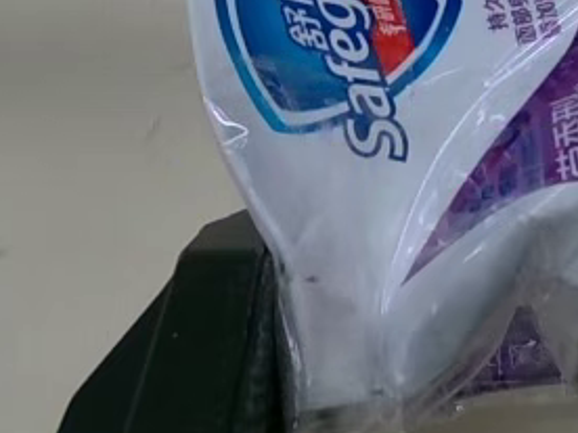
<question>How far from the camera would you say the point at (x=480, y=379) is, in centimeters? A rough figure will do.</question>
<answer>8</answer>
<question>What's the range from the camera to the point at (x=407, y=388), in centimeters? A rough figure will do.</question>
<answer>8</answer>
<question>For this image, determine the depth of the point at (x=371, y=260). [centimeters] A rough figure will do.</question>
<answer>8</answer>
